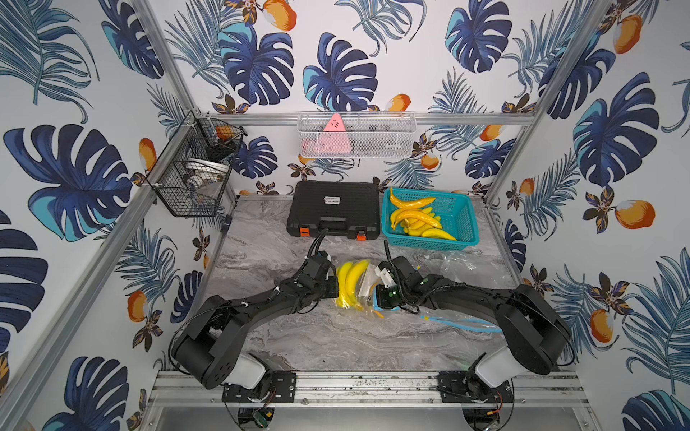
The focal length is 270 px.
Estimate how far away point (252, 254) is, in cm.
105.2
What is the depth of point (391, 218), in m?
1.131
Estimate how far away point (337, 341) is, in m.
0.846
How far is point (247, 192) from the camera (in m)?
1.280
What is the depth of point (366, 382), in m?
0.772
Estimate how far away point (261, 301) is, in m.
0.541
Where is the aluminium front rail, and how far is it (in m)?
(389, 391), 0.761 m
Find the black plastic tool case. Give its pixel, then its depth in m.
(331, 209), 1.103 m
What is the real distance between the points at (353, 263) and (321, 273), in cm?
23.9
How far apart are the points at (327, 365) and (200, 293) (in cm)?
55.2
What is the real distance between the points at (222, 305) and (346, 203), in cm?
71.8
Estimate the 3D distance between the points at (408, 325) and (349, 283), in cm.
23.8
